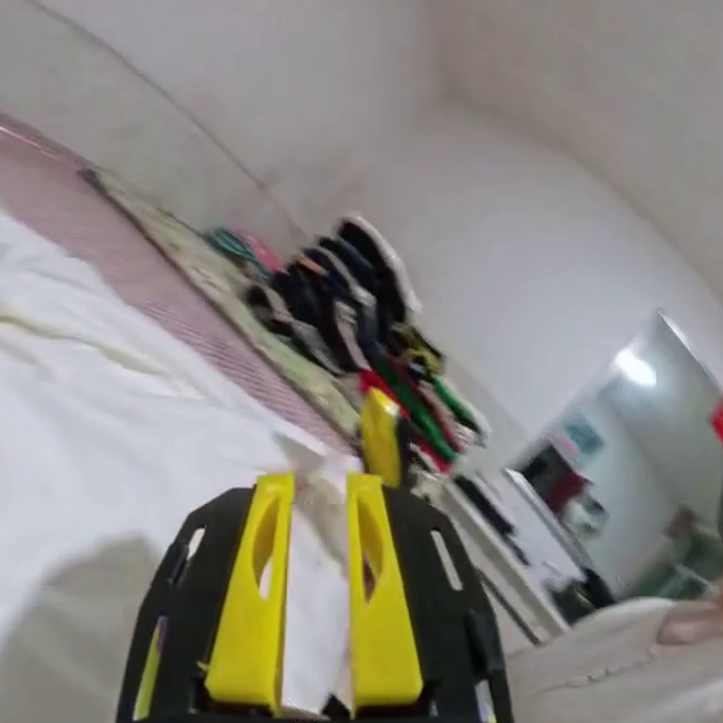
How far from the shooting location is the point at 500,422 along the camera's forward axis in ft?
7.477

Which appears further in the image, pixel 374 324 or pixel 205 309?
pixel 374 324

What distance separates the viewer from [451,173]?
2731 millimetres

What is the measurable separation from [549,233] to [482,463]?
1723mm

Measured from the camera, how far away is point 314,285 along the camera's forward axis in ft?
3.908

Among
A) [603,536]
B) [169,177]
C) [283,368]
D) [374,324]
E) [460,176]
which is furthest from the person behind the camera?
[603,536]

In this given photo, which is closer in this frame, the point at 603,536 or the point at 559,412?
the point at 559,412

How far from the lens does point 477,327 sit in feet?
8.035

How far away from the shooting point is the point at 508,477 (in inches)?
85.32

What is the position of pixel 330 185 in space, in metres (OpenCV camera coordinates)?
(-0.227, -1.463, 2.878)

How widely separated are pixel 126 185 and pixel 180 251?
105.5 centimetres

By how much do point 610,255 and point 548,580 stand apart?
2.282 m

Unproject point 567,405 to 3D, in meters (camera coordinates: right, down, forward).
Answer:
(1.360, 0.213, 2.190)

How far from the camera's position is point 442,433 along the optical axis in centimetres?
103.9

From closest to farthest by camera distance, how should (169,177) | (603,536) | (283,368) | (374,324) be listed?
(283,368), (374,324), (169,177), (603,536)

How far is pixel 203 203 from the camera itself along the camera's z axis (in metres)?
2.206

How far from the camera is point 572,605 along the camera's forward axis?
1.531 metres

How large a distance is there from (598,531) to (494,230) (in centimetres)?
436.9

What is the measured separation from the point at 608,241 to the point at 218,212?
8.868ft

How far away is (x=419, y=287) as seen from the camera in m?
2.578

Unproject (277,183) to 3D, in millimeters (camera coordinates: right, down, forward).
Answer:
(-571, -1331, 2531)

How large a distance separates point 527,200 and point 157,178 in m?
2.458

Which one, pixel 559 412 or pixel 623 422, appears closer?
pixel 559 412
